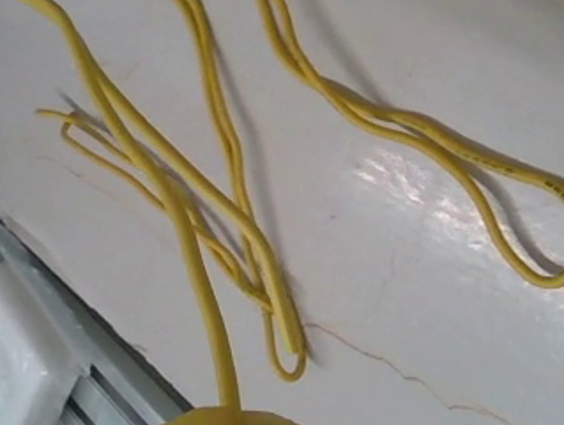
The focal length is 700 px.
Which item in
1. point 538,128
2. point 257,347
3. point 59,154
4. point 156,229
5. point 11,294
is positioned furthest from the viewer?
point 11,294

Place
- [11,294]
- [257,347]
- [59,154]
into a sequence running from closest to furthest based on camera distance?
1. [257,347]
2. [59,154]
3. [11,294]

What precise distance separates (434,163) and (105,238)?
14.8 cm

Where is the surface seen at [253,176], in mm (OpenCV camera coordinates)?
(-9, -11, 213)

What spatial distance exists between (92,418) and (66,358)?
0.036 metres

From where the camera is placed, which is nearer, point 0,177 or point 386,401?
point 386,401

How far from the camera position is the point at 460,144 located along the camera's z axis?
0.167 meters

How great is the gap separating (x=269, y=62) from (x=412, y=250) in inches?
2.62

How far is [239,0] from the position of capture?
0.660 feet

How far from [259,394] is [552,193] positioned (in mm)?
120

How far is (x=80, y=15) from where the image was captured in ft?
0.828

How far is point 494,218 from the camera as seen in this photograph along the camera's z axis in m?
0.165

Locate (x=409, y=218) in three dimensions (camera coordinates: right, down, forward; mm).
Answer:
(32, 1, 181)

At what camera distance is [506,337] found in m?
0.170

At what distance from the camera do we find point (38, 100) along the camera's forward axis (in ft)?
0.928

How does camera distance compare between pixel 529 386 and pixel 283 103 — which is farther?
pixel 283 103

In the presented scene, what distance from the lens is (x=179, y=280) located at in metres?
0.246

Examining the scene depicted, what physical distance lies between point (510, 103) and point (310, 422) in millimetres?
116

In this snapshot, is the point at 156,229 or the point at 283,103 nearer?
the point at 283,103

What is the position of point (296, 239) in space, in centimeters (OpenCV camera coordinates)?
(0.4, 0.8, 20.7)

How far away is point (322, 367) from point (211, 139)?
79 mm

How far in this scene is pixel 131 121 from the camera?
0.795 feet

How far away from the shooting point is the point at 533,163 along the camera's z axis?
157mm
